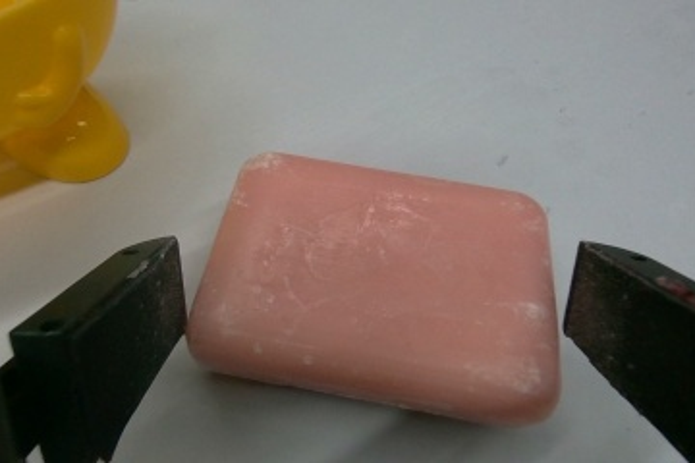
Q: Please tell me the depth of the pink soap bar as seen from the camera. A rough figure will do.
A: About 87 millimeters from the camera.
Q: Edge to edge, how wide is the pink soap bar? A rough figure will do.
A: 70 millimeters
